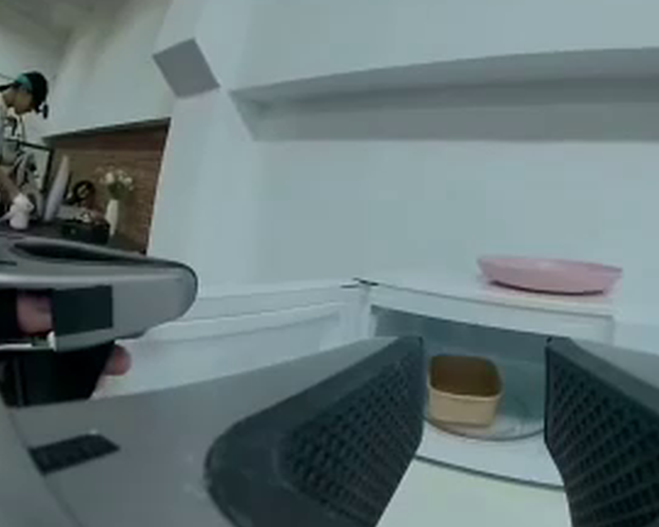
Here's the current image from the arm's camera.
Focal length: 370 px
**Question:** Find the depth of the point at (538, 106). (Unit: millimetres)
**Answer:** 716mm

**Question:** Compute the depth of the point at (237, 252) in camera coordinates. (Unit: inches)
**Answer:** 59.7in

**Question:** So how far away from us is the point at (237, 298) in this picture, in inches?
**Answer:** 16.0in

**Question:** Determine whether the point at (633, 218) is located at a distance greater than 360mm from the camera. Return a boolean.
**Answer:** true

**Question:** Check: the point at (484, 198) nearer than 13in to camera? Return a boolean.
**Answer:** false

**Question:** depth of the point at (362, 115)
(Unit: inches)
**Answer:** 43.2in

